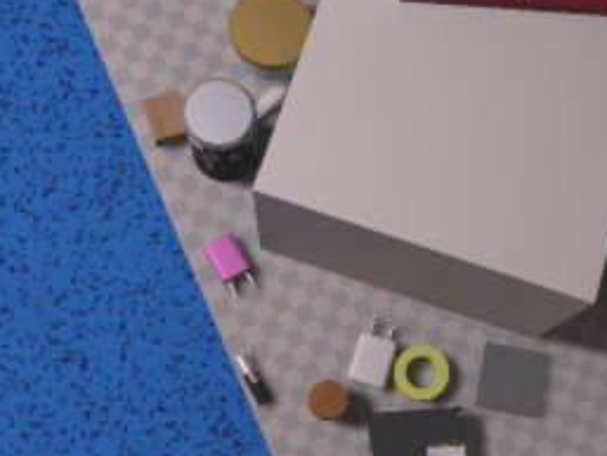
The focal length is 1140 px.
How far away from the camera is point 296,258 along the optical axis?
1108 mm

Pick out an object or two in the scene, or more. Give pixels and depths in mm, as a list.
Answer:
- can (223, 128): 1019 mm
- tile (513, 381): 1089 mm
- box (416, 447): 1049 mm

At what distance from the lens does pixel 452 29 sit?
924mm

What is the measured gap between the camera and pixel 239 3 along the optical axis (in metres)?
1.139

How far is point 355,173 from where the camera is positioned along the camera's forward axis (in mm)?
897
